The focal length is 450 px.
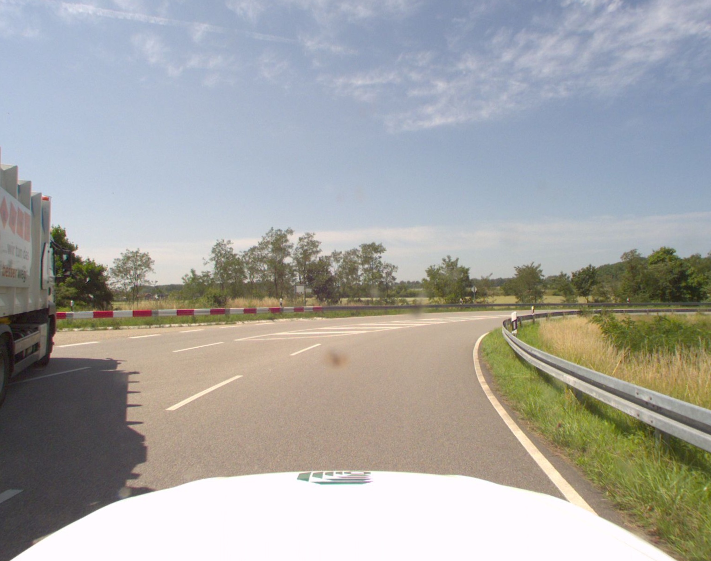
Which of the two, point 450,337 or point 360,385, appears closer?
point 360,385

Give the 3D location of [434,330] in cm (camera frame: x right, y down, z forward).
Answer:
(403, 260, 2394)

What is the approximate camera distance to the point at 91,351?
39.0 ft

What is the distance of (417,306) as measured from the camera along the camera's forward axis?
4128cm

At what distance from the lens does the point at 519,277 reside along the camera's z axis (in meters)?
58.2

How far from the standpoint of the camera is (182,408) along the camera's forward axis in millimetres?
6059

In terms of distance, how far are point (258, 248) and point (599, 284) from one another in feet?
169

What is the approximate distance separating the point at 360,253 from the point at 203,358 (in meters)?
33.3

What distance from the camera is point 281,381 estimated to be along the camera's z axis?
8.43 meters

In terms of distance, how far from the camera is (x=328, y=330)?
70.1 ft

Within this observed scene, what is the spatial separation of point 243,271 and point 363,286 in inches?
500

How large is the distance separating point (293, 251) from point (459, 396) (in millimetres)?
33156

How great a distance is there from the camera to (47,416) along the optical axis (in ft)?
17.8

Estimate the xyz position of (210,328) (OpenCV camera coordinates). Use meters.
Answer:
(-6.71, 2.21, 20.25)

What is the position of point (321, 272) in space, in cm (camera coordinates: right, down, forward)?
(-354, -78, 4502)

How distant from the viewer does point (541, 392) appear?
21.6ft

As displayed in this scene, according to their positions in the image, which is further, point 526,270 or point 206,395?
point 526,270

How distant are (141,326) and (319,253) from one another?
69.7ft

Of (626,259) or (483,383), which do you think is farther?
(626,259)

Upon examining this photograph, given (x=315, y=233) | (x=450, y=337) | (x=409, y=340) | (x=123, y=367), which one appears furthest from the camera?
(x=315, y=233)

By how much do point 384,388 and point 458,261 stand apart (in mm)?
52795

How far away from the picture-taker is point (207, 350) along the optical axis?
1292 centimetres

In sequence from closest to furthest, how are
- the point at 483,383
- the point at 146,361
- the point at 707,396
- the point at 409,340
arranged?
1. the point at 707,396
2. the point at 483,383
3. the point at 146,361
4. the point at 409,340
